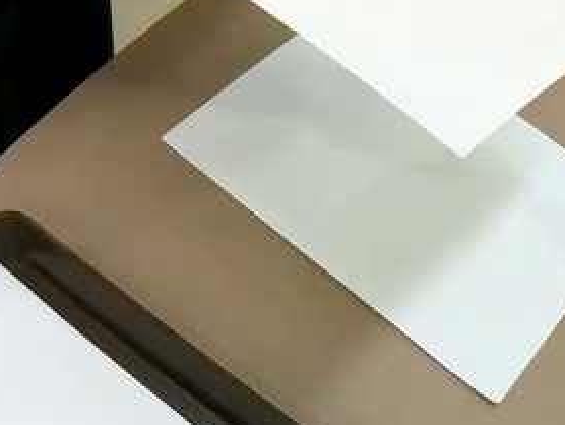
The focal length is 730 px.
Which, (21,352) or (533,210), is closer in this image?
(21,352)

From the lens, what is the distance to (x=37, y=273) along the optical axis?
0.46 m

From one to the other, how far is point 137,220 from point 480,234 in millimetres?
237

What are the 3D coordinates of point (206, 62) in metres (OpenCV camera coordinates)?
(-0.061, -0.118, 0.568)

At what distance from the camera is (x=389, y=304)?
46.9 cm

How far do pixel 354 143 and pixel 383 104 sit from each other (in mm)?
45

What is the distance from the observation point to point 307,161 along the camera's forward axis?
1.718ft

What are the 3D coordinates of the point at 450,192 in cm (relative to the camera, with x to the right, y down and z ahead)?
(11.9, -1.6, 51.8)

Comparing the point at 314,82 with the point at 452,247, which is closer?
the point at 452,247

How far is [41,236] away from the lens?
0.47 m

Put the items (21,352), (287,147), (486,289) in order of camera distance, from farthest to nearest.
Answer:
(287,147) > (486,289) > (21,352)

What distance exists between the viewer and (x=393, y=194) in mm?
513

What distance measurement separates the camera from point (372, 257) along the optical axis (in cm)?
48.6

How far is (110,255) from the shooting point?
47.6 cm

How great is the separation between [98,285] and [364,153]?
0.688 ft

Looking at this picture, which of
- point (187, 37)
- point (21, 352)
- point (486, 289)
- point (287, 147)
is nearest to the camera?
point (21, 352)

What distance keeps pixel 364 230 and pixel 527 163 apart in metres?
0.14

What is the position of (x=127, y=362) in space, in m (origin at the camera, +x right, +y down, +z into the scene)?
(-0.096, 0.089, 0.434)

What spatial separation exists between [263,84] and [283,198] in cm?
10.4

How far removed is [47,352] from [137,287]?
0.232 ft

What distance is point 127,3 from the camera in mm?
1793

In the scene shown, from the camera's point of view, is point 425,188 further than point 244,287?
Yes

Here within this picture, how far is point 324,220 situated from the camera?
1.635 ft
